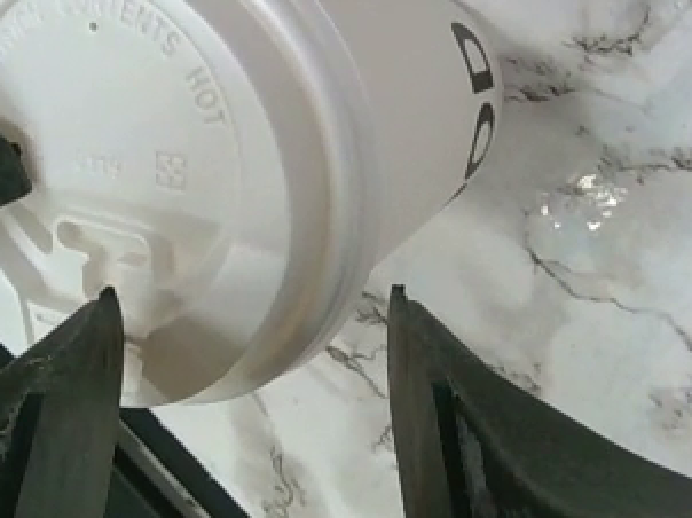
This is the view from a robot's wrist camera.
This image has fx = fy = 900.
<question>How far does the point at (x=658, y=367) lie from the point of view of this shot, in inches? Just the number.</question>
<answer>9</answer>
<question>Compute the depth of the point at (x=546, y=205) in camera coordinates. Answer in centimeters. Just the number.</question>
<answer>24</answer>
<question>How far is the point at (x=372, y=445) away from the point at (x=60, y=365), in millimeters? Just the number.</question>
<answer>191</answer>
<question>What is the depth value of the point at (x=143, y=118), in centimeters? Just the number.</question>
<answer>14</answer>
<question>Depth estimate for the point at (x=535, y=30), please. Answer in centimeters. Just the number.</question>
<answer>23</answer>
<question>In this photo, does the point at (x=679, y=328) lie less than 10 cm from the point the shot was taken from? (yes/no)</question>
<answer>No</answer>
